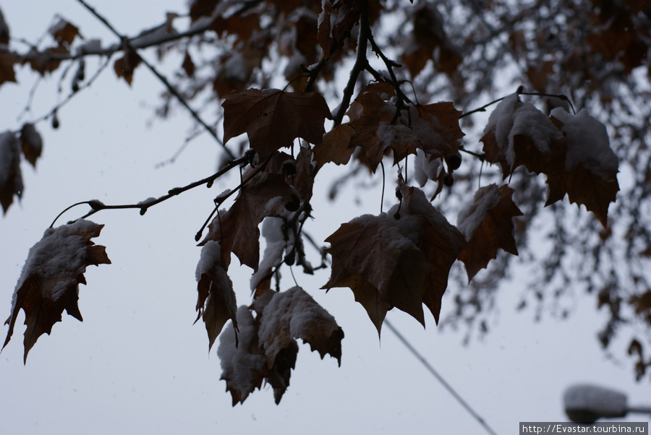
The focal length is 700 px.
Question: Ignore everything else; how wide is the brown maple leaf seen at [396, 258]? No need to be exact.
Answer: It measures about 16 centimeters.

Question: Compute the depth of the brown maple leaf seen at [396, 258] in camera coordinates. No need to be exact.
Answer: Estimated at 76 centimeters.

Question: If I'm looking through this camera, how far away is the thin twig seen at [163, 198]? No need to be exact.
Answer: Around 82 centimeters.

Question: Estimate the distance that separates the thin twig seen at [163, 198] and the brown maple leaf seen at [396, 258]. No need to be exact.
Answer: Estimated: 28 centimeters.

